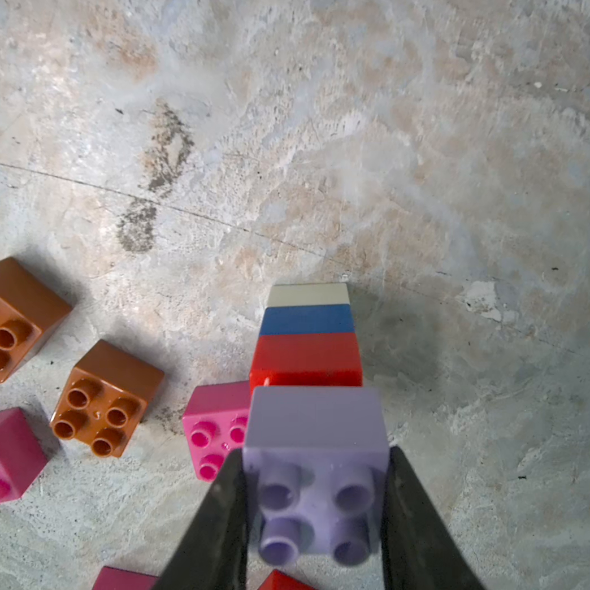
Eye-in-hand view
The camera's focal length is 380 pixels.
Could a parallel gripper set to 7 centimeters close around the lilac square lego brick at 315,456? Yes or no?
Yes.
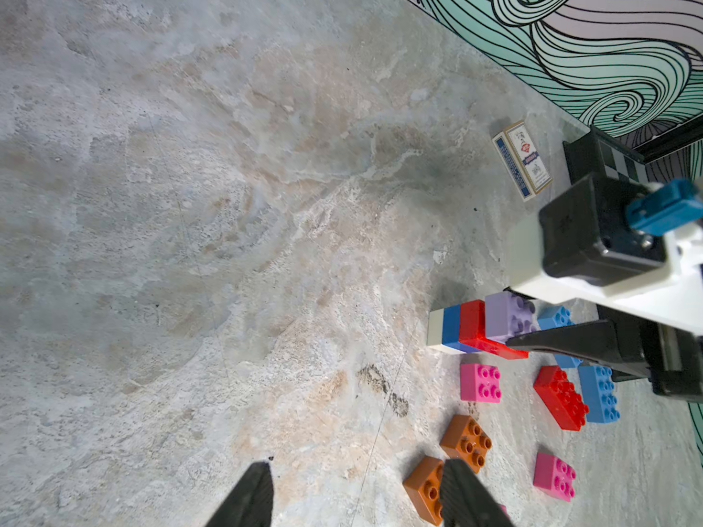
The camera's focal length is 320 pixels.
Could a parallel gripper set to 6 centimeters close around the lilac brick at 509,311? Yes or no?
Yes.
